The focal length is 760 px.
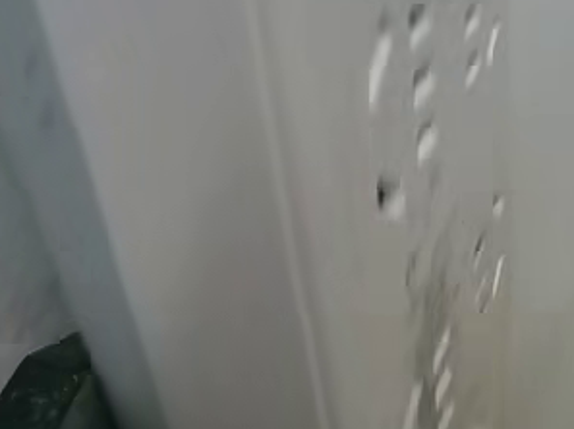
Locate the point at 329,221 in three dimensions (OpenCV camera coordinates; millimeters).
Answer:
(4, 1, 77)

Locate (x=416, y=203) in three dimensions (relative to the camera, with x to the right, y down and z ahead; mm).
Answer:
(16, -1, 93)

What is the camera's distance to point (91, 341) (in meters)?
0.076

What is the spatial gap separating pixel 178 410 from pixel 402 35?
48 mm

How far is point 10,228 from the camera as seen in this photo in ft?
0.247

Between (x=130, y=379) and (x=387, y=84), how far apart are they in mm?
41

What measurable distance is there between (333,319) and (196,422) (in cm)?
1.8

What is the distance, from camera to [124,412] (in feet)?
0.259

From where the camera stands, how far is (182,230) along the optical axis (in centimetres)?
7.1

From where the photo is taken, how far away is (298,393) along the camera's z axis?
0.079 metres

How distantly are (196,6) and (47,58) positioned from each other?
1.3cm

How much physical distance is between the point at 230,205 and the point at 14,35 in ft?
0.074

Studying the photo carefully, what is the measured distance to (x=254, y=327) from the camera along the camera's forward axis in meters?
0.076

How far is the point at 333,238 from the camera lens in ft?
0.254

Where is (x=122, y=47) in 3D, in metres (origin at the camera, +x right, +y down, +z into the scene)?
(-0.013, -0.014, 0.065)

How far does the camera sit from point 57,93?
65mm

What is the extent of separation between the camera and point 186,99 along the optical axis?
67mm

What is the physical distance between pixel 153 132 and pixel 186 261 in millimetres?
12
